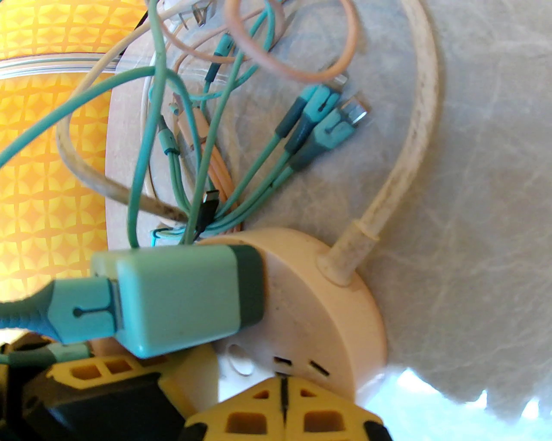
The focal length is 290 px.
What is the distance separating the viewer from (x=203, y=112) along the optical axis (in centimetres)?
16.4

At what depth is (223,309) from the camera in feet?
0.283

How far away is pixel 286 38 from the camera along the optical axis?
11.4cm

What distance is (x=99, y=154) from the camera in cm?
49.1

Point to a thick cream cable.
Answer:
(415,129)

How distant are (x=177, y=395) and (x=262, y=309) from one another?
0.137ft

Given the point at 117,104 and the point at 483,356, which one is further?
the point at 117,104

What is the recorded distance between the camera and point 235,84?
0.138 metres

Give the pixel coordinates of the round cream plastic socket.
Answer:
[328, 302]

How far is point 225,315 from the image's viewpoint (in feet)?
0.285

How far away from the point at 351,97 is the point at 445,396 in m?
0.116

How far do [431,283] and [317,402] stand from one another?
0.051m

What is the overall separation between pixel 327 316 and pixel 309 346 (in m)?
0.013

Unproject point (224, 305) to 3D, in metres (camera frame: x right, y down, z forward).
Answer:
(-0.016, 0.021, 0.087)

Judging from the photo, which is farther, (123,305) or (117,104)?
(117,104)

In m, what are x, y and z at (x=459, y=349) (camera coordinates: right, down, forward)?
(0.060, 0.037, 0.075)

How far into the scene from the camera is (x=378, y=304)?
0.098 m

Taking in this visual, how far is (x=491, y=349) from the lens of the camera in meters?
0.066

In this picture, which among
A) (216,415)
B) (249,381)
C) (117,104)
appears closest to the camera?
(216,415)
